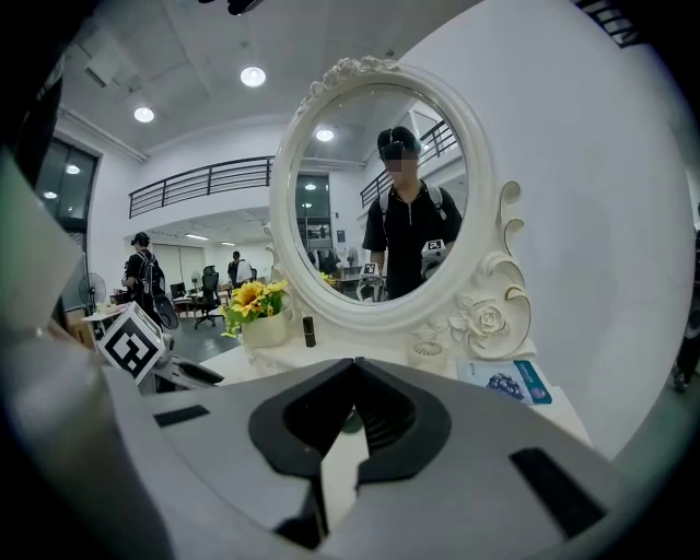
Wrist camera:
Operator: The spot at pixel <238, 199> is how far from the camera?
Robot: 10.2 feet
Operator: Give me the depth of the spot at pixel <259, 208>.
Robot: 10.7 feet
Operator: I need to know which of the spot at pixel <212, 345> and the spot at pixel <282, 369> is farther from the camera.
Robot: the spot at pixel <212, 345>
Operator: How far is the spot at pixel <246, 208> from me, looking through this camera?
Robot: 10.4 feet
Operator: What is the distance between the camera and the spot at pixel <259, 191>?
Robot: 10.5 feet
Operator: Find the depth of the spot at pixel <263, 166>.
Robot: 10.2 feet
